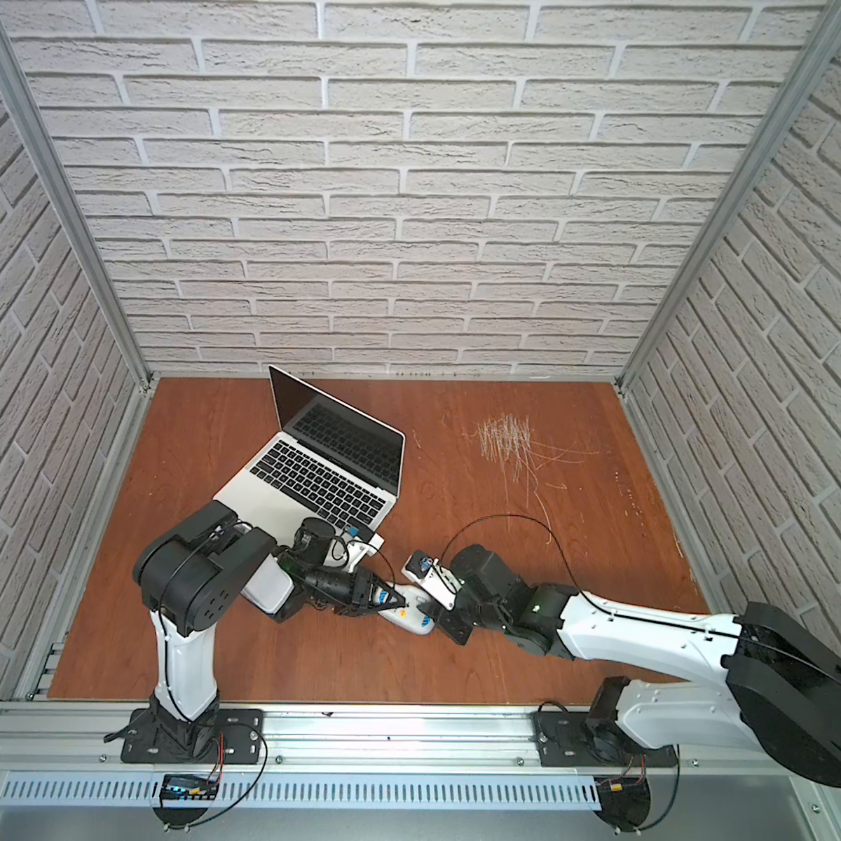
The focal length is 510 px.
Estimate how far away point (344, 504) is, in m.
1.00
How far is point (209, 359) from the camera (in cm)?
123.7
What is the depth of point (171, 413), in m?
1.16
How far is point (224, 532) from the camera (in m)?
0.60
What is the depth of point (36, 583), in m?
0.88
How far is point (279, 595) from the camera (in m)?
0.71
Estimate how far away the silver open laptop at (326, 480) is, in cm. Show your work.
Physical size: about 30.9 cm
Edge pixels: (261, 448), (390, 512)
Size in the image = sqrt((390 - 261)^2 + (512 - 448)^2) = 144 px
Depth = focal length * physical size / size in the image = 510 * 30.9 / 144 = 109.4 cm
